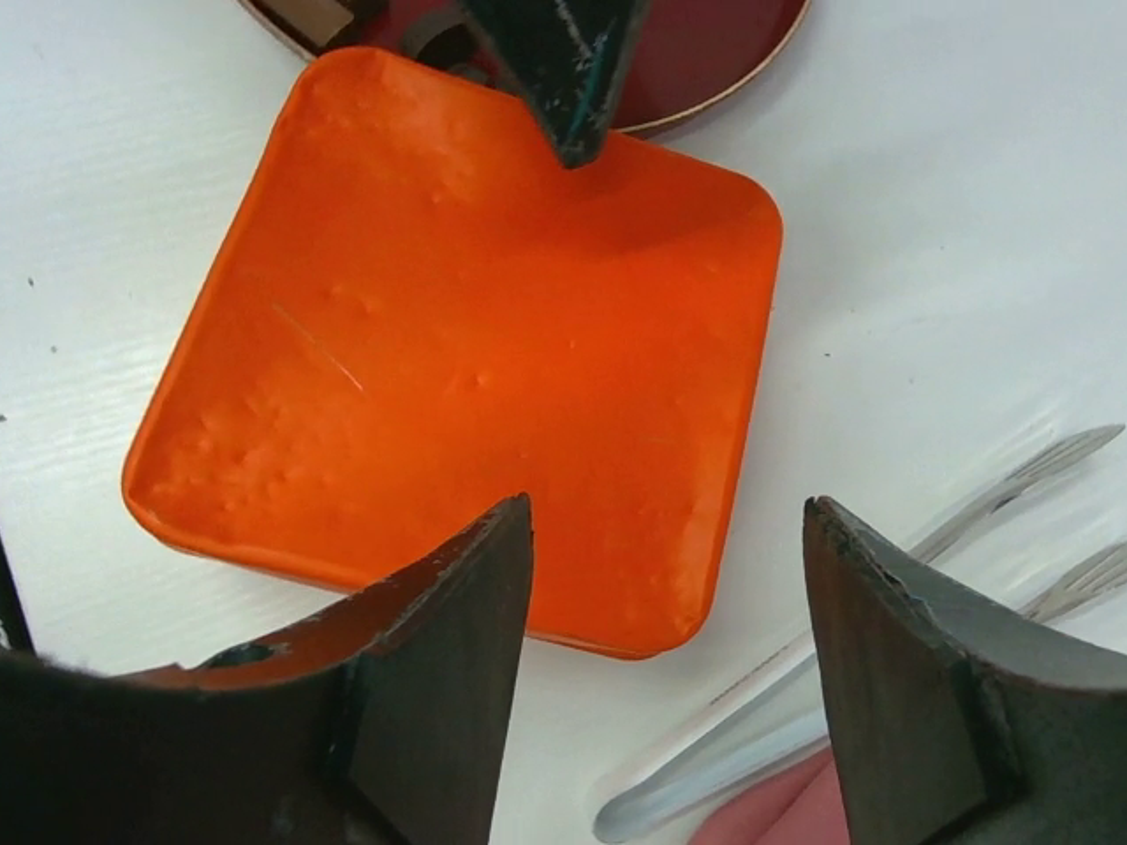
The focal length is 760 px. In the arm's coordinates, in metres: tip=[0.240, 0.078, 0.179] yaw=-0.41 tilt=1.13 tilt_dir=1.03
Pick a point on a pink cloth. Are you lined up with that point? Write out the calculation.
Pink cloth: pixel (784, 810)
Where the gripper would land, going straight down: (585, 546)
Error right in the picture ~ 0.087 m
Error up in the picture ~ -0.097 m
Picture right, in the arm's axes = (cos(yaw), sin(yaw)) = (cos(-0.41), sin(-0.41)) = (0.917, -0.399)
Picture up, in the arm's axes = (-sin(yaw), cos(yaw)) = (0.399, 0.917)
Move = error right * picture right + error up * picture up = 0.087 * (0.917, -0.399) + (-0.097) * (0.399, 0.917) = (0.041, -0.124) m
Target = tip + move = (0.240, 0.078) + (0.041, -0.124) = (0.281, -0.046) m
Distance to move = sqrt(0.041**2 + (-0.124)**2) = 0.131 m
Lined up (within 0.02 m)? 0.131 >= 0.02, so no
